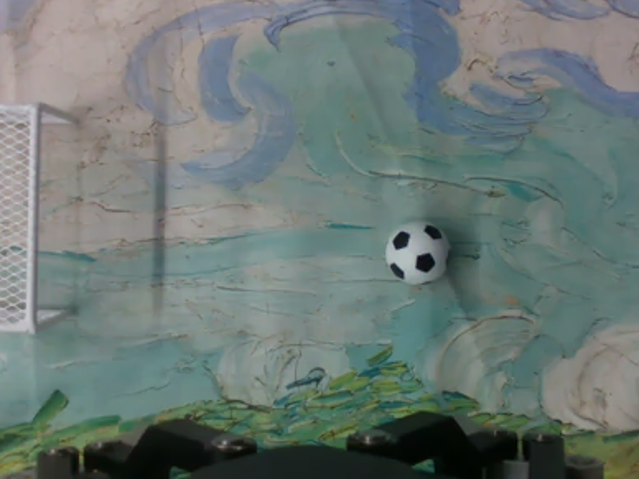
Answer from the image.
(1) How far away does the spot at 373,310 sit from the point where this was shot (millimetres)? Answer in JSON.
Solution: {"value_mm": 428}
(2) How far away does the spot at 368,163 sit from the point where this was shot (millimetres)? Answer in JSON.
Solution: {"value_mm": 425}
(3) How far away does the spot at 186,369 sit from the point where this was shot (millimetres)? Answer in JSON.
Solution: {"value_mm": 426}
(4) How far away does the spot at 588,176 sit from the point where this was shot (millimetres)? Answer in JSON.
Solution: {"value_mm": 428}
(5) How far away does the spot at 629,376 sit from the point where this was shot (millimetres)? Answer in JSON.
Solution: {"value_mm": 432}
